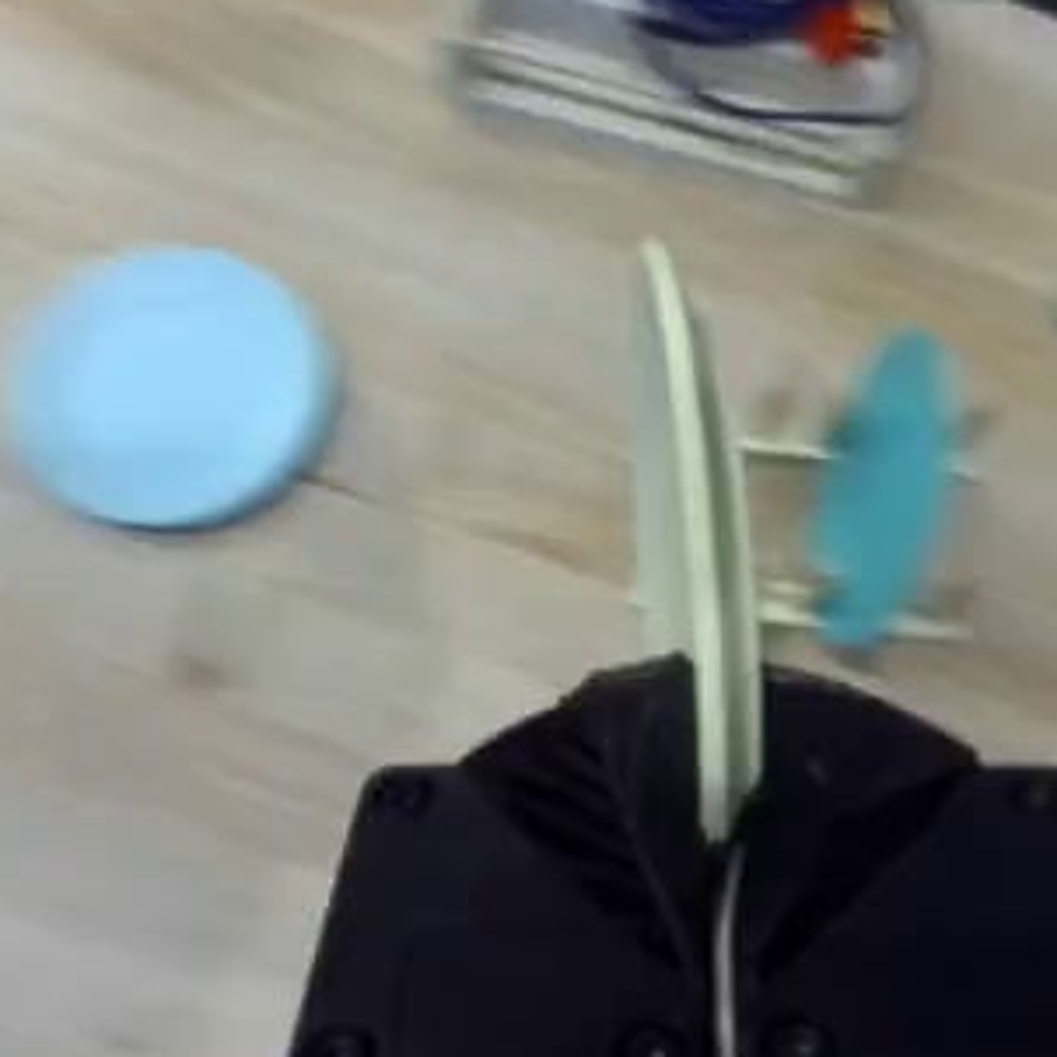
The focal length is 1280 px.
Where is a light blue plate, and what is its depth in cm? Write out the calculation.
Pixel: (176, 365)
Opposite edges: (12, 386), (334, 386)
Apparent size = 334 - 12 = 322 px
Real size ≈ 11.9 cm
Depth = focal length · real size / apparent size = 1280 · 11.9 / 322 = 47.3 cm
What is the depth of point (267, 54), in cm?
53.4
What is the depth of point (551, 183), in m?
0.533
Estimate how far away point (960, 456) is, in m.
0.517
